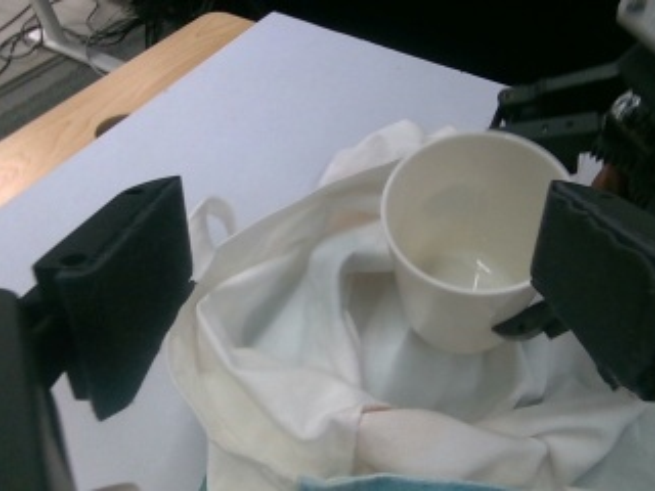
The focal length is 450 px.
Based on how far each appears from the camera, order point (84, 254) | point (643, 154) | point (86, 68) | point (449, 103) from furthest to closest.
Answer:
point (86, 68) → point (449, 103) → point (643, 154) → point (84, 254)

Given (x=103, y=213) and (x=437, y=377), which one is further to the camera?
(x=437, y=377)

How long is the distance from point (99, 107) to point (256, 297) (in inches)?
13.54

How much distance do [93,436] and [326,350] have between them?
14.3 cm

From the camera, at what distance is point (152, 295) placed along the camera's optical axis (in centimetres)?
8.6

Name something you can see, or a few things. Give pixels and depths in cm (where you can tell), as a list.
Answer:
- white cup (457, 236)
- crumpled white cloth bag (289, 377): 20.8 cm

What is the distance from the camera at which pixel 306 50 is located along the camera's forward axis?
50.4 cm

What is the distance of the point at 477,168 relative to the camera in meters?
0.21

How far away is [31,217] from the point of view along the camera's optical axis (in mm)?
345

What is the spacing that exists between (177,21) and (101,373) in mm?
1973

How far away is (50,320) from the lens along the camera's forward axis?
6.9 cm

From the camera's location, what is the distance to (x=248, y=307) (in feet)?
0.79

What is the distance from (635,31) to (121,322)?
19.0 centimetres

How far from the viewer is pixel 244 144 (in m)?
0.41

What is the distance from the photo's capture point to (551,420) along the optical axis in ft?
0.75

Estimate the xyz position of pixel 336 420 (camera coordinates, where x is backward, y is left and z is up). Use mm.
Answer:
(-200, -4, -79)

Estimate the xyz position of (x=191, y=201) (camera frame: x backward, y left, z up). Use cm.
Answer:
(-36.0, 11.0, 3.6)

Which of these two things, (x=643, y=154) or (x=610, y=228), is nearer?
(x=610, y=228)
